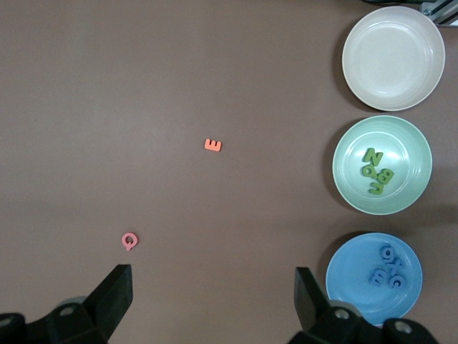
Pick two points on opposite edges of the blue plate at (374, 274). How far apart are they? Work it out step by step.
Physical size ≈ 19.5 cm
Opposite edges: (336, 252), (417, 300)
Size in the image = √((417 - 336)² + (300 - 252)²) = 94 px
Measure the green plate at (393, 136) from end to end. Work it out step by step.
Physical size ≈ 19.8 cm
Opposite edges: (382, 115), (382, 214)
Size in the image = 214 - 115 = 99 px
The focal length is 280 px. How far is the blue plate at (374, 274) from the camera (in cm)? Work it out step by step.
Depth = focal length × physical size / size in the image = 280 × 19.5 / 94 = 58.1 cm
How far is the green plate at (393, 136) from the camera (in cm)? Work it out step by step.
Depth = focal length × physical size / size in the image = 280 × 19.8 / 99 = 56.0 cm
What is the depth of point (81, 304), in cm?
10.8
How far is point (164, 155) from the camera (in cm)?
57.9
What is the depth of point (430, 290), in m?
0.590
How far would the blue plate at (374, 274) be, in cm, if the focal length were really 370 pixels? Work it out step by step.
Depth = focal length × physical size / size in the image = 370 × 19.5 / 94 = 76.8 cm
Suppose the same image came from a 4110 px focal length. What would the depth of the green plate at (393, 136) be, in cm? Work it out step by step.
Depth = focal length × physical size / size in the image = 4110 × 19.8 / 99 = 822.0 cm
